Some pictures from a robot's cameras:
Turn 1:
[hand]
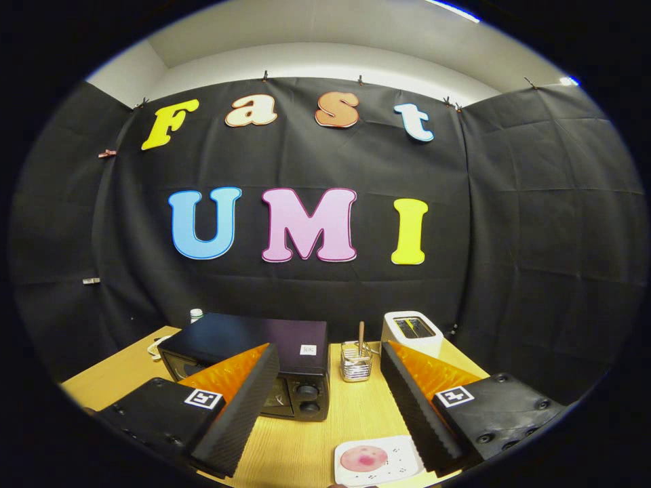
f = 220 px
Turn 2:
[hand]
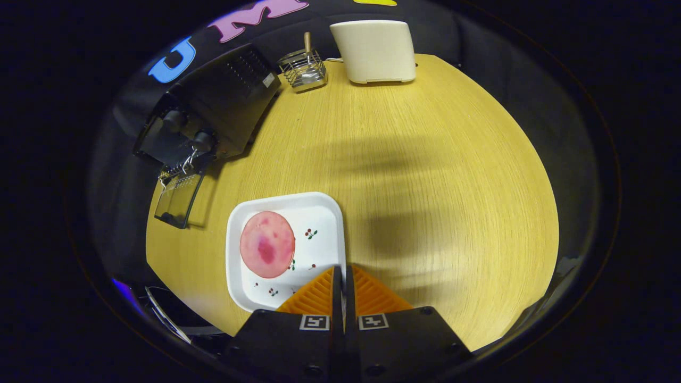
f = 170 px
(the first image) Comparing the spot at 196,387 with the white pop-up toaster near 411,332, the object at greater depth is the white pop-up toaster near 411,332.
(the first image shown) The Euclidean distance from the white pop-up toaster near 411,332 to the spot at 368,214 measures 54.4 cm.
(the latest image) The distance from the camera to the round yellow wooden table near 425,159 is 17.5 cm.
